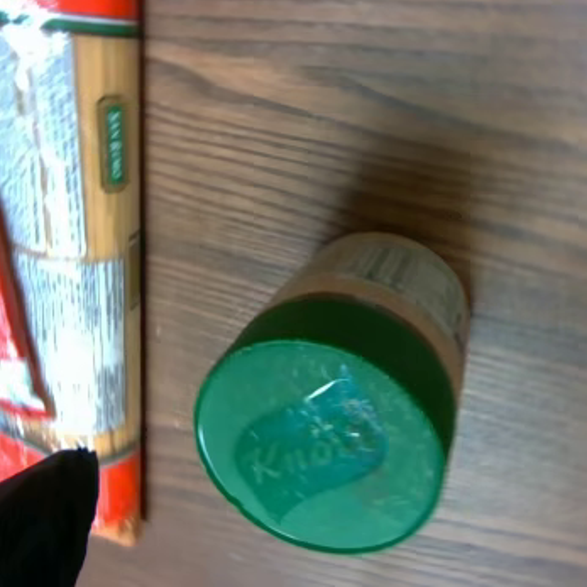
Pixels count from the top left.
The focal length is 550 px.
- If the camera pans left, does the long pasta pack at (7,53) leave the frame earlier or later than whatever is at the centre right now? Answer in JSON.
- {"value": "later"}
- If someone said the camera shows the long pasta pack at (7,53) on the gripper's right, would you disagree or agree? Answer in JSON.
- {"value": "disagree"}
